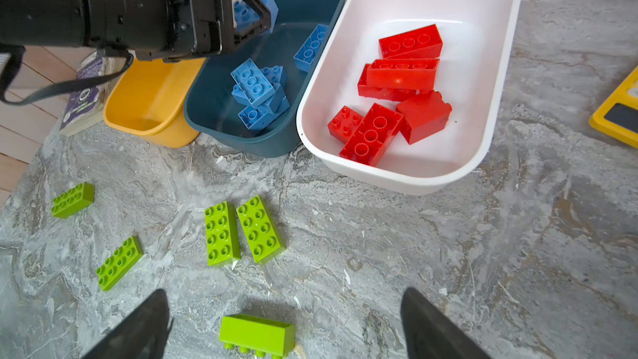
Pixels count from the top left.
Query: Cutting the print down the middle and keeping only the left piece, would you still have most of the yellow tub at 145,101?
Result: yes
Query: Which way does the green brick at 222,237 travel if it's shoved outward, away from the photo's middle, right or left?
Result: left
